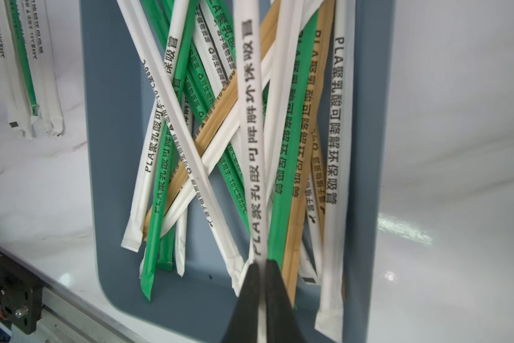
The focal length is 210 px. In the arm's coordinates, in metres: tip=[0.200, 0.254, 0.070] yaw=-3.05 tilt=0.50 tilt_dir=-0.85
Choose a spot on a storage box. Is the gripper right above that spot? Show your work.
Storage box: at (112, 175)
Going straight down, the gripper lands at: (278, 250)
Gap right in the image ≈ -0.128 m
Gap up in the image ≈ 0.037 m
Image right, in the arm's axes = (cos(yaw), sin(yaw)) = (cos(-3.05), sin(-3.05)) = (-0.996, -0.091)
Image up, in the arm's axes = (-sin(yaw), cos(yaw)) = (0.091, -0.996)
Move = gap right × image right + gap up × image up = -0.128 × (-0.996, -0.091) + 0.037 × (0.091, -0.996) = (0.131, -0.025) m
Goal = tip + move = (0.200, 0.254) + (0.131, -0.025) = (0.331, 0.229) m
Distance to move = √(0.131² + (-0.025)²) = 0.133 m
Lined up (within 0.02 m)? 0.133 ≥ 0.02, so no
